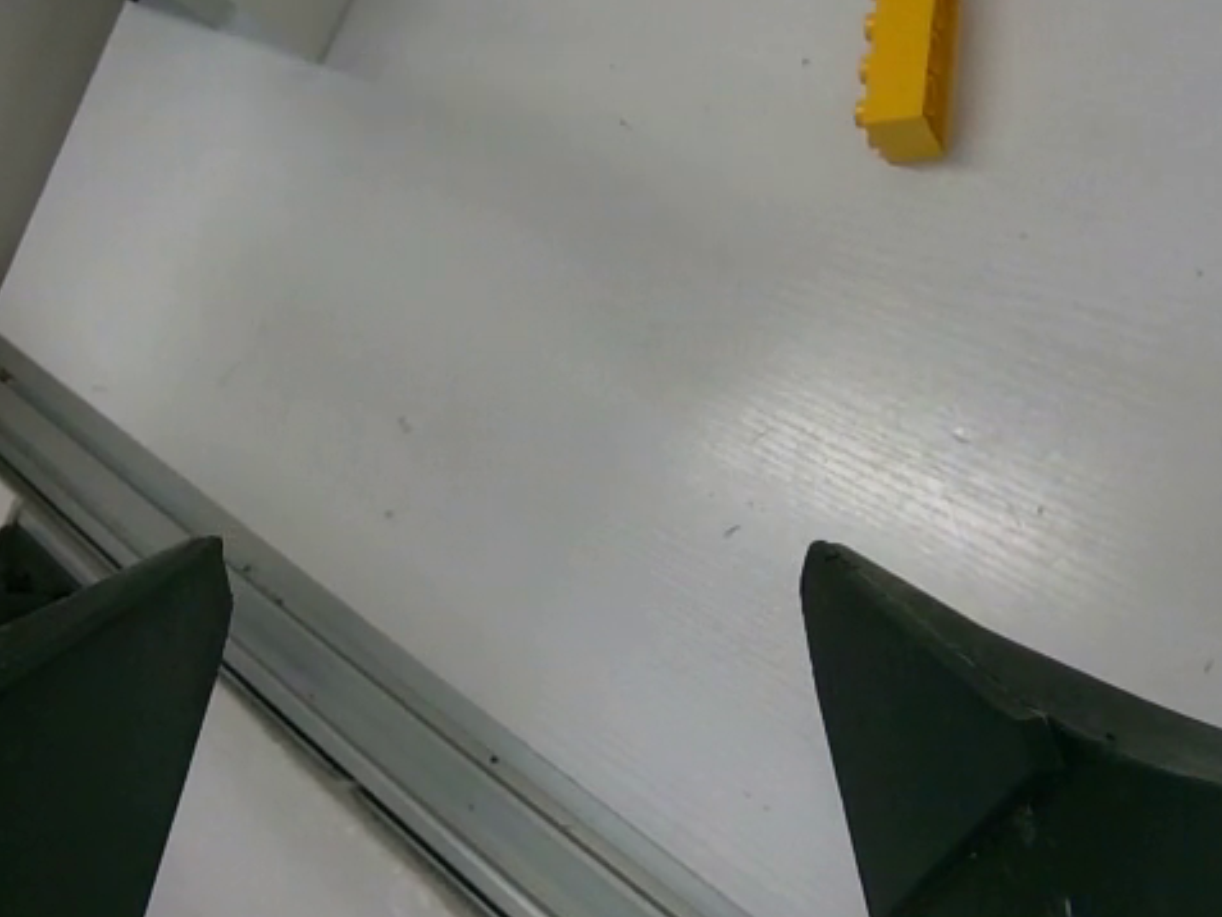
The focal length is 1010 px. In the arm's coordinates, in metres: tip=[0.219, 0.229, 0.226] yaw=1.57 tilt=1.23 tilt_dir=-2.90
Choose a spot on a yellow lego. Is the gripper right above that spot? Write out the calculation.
Yellow lego: pixel (913, 32)
Where the gripper would land: (905, 654)
Error right in the picture ≈ 0.031 m
Error up in the picture ≈ 0.193 m
Picture right, in the arm's axes = (cos(yaw), sin(yaw)) = (cos(1.57), sin(1.57)) = (0.001, 1.000)
Picture up, in the arm's axes = (-sin(yaw), cos(yaw)) = (-1.000, 0.001)
Move = error right × picture right + error up × picture up = 0.031 × (0.001, 1.000) + 0.193 × (-1.000, 0.001) = (-0.193, 0.031) m
Target = tip + move = (0.219, 0.229) + (-0.193, 0.031) = (0.026, 0.260) m
Length of the move = √((-0.193)² + 0.031²) = 0.195 m
Lined up (within 0.02 m)? 0.195 ≥ 0.02, so no
